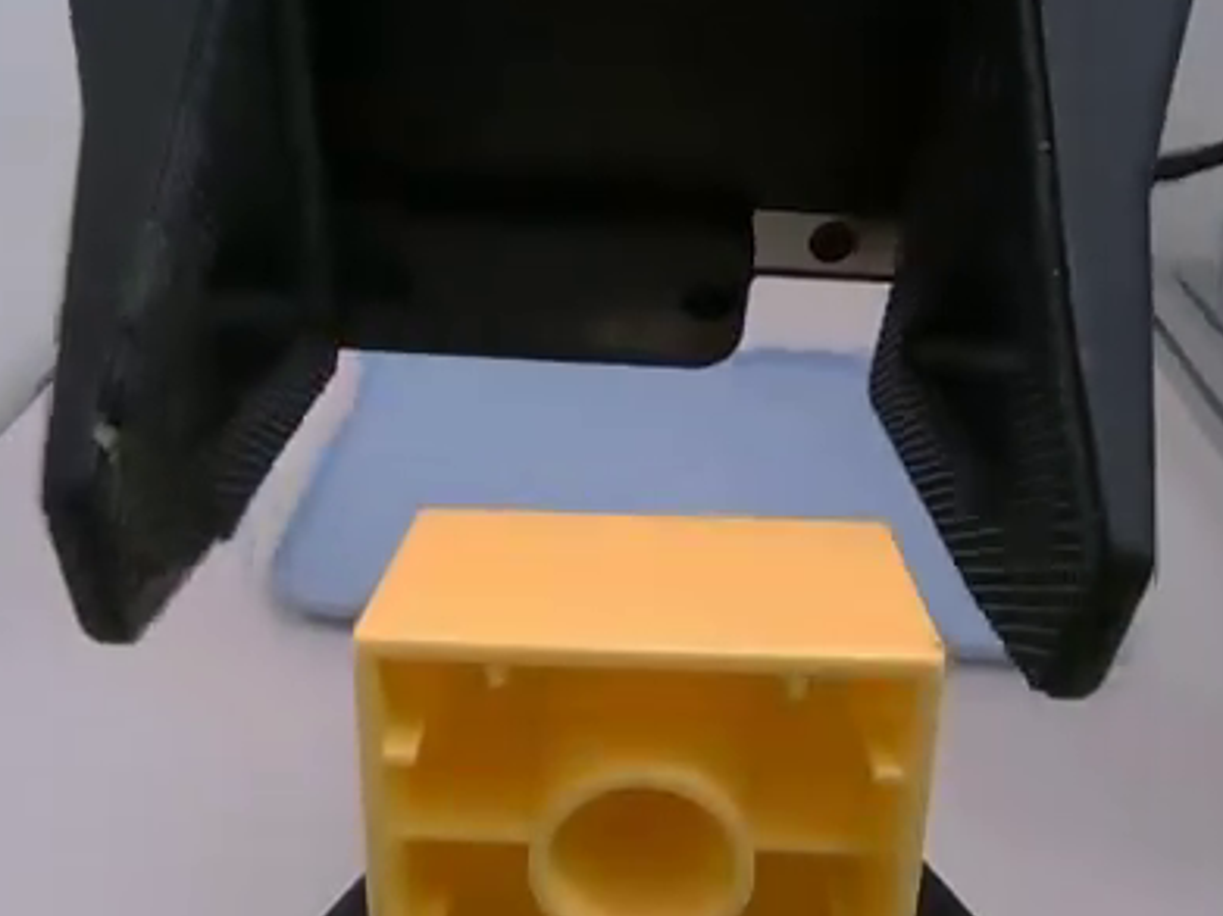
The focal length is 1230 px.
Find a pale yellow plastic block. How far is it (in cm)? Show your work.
Location: (649, 733)
Edges: (370, 864), (918, 864)
Size in pixels = 918 − 370 = 548 px
Actual size ≈ 3.1 cm
Distance from the camera = focal length × actual size / size in pixels = 1230 × 3.1 / 548 = 7.0 cm
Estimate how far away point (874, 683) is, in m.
0.067
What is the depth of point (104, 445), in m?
0.077
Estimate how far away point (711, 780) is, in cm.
6.8
